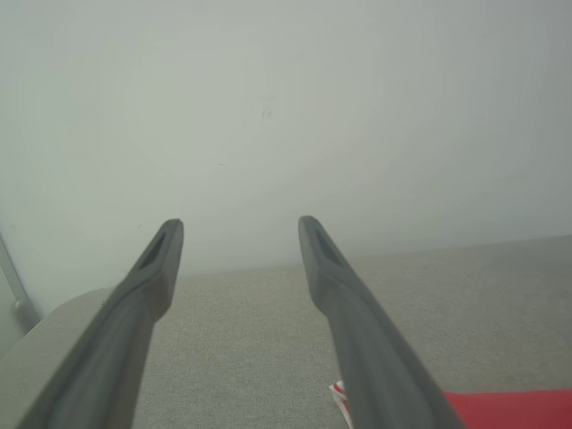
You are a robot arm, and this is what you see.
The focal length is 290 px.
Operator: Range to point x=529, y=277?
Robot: 40.8 centimeters.
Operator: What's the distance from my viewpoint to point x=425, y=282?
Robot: 41.7 centimeters.
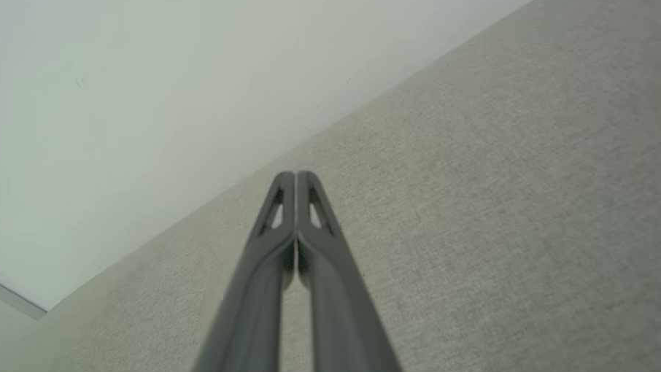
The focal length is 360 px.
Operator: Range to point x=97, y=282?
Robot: 57.2 centimeters.
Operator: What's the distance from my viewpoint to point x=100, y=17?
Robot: 51.0 centimeters.
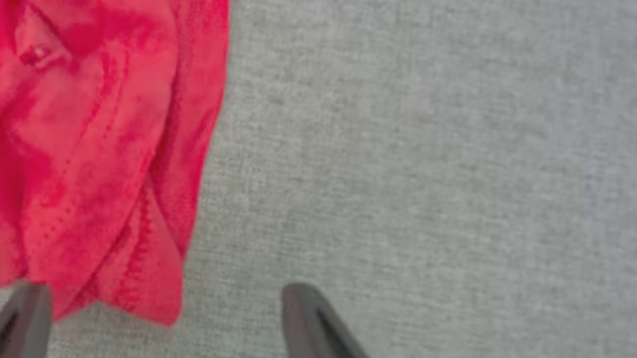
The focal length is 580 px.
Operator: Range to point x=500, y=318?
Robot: 17.1 centimeters.
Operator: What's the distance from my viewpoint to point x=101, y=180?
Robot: 12.0 centimeters.
